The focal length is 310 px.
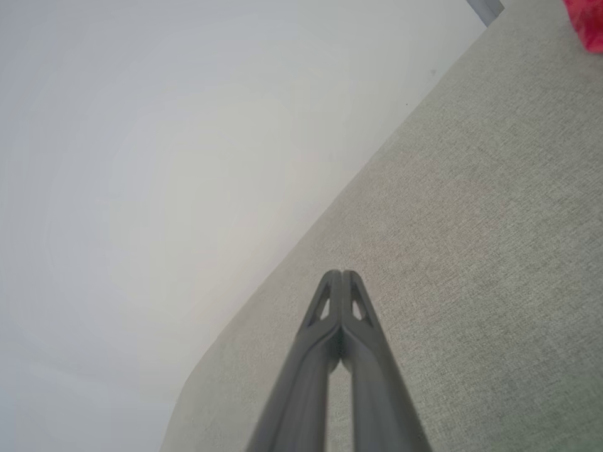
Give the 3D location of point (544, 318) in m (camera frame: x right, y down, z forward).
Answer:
(0.113, 0.043, 0.131)

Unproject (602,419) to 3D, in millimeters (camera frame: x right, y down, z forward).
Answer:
(112, 73, 99)

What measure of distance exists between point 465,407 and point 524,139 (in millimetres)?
167

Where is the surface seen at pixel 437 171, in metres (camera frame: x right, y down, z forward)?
(0.114, -0.046, 0.249)

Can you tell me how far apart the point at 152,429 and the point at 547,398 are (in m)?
1.157

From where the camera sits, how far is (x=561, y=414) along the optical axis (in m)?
0.111

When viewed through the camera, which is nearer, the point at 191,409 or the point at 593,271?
the point at 593,271

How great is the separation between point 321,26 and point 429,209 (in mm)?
378

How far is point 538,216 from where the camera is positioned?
155 mm

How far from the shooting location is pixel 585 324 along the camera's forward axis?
117 mm

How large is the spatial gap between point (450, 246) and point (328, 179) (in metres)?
0.415

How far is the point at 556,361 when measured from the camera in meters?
0.120

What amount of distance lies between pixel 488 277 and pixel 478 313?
0.021 meters

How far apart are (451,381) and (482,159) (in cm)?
15.1

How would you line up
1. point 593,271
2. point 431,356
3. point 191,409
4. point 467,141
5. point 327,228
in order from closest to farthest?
point 593,271
point 431,356
point 467,141
point 327,228
point 191,409

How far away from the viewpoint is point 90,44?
1.398 feet

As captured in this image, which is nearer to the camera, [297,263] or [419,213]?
[419,213]

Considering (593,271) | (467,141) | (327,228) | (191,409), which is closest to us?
(593,271)

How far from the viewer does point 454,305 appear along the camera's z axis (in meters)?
0.175

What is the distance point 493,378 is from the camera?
0.139 m

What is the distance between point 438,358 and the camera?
169mm
